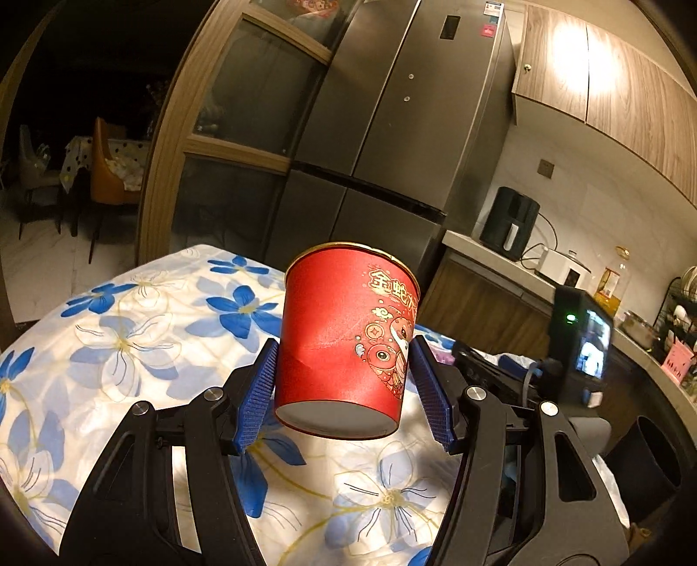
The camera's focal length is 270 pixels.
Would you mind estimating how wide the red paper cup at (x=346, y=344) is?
Approx. 56 mm

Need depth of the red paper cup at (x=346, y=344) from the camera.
Approx. 99 mm

